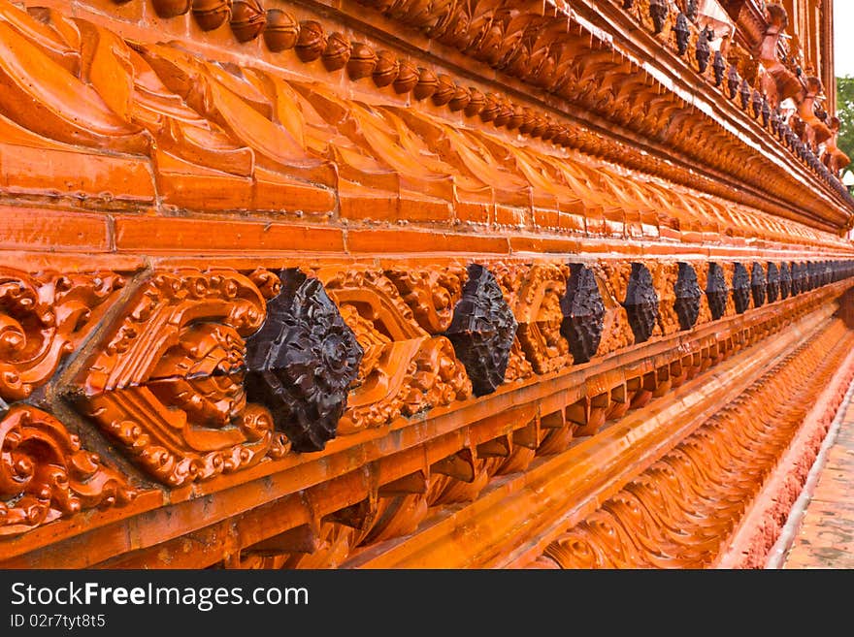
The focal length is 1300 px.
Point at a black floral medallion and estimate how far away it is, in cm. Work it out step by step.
Pixel: (303, 362)
Endpoints: (299, 270), (307, 451)
Apparent size = √((307 − 299)² + (451 − 270)²) = 181 px
Physical size ≈ 20.0 cm
Depth = focal length × physical size ÷ apparent size = 1300 × 20.0 ÷ 181 = 143.6 cm
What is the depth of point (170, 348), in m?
1.316
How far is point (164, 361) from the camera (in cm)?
130.9
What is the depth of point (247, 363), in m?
1.397
